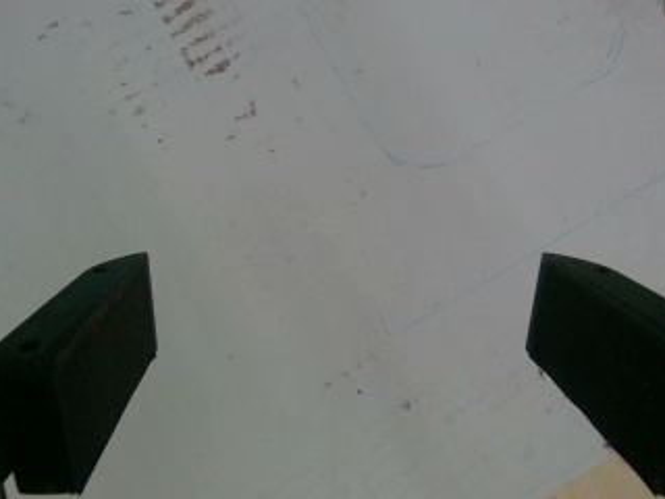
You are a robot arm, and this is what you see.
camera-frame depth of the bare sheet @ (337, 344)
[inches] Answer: Approximately 10.4 in
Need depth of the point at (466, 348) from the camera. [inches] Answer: Approximately 10.7 in
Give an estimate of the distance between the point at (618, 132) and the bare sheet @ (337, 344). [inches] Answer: Approximately 8.6 in
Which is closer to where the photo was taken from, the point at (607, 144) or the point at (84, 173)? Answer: The point at (84, 173)
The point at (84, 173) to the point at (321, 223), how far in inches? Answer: Approximately 5.6 in
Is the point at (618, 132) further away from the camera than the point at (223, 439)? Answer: Yes
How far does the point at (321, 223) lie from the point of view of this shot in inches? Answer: Approximately 10.6 in
